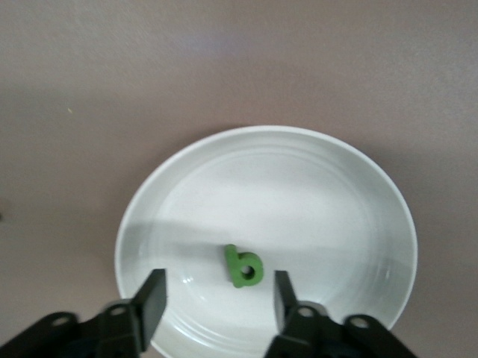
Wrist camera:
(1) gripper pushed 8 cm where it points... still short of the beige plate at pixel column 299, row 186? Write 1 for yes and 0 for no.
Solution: 0
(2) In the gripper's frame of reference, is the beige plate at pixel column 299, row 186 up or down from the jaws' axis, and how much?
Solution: Up 5.1 cm
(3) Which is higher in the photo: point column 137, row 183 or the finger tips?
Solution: Point column 137, row 183
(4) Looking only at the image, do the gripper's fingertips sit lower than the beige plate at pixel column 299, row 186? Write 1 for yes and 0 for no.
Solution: 1
